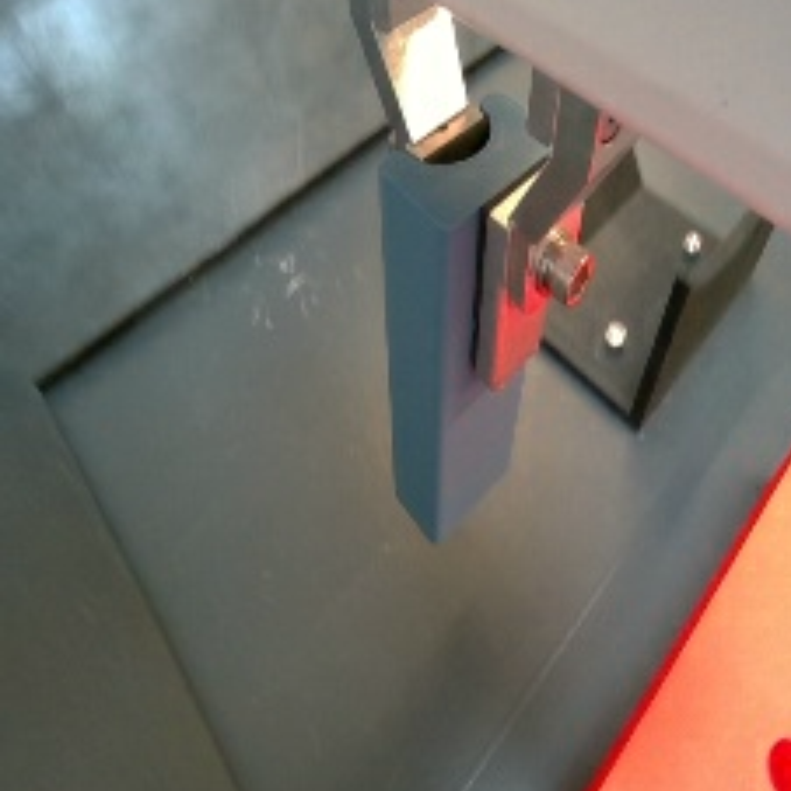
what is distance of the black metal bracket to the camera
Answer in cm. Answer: 30
